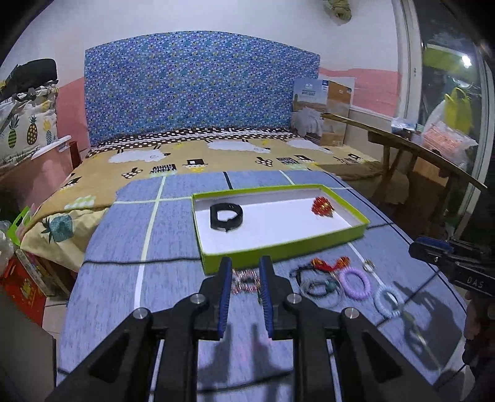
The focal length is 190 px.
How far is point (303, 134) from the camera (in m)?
1.408
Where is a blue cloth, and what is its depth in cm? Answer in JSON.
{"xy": [102, 297], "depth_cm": 15.8}
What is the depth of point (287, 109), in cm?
144.7
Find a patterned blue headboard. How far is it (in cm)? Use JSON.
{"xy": [196, 79], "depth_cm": 109.2}
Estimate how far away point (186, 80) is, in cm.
107.1
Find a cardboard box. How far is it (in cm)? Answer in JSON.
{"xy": [315, 96], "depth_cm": 114.9}
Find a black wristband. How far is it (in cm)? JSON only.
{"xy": [234, 222], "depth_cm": 28.8}
